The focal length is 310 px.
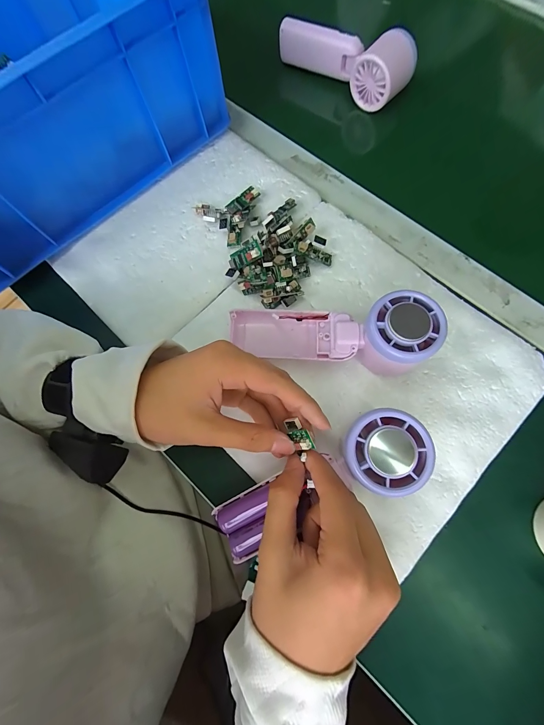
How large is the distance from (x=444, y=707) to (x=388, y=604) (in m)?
0.19

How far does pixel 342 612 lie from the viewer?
0.16m

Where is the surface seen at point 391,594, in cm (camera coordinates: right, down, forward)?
(6.5, 12.6, 16.8)

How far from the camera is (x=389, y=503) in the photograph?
241 mm

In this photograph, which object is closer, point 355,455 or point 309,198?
point 355,455

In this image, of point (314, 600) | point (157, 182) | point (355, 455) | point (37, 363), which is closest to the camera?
point (314, 600)

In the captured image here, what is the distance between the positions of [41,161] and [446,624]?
0.54 meters

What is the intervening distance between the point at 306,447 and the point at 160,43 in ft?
1.13

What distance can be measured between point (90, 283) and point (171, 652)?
0.34 metres

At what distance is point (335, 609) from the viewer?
0.16m

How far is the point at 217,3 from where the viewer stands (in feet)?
1.85

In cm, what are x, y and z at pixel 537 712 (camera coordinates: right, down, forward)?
(19.4, 25.5, 22.4)

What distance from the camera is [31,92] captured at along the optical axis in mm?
218

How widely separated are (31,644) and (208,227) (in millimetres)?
351

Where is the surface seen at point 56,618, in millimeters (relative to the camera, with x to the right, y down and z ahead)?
(-157, 186, 223)

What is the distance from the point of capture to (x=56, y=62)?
213mm

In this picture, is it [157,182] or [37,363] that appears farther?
[157,182]

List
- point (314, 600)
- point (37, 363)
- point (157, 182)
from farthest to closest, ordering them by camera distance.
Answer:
point (157, 182) → point (37, 363) → point (314, 600)

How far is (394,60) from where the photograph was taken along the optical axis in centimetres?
35.1

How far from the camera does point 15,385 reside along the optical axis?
23.7 centimetres

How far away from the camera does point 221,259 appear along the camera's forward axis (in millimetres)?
303

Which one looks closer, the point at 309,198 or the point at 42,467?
the point at 42,467
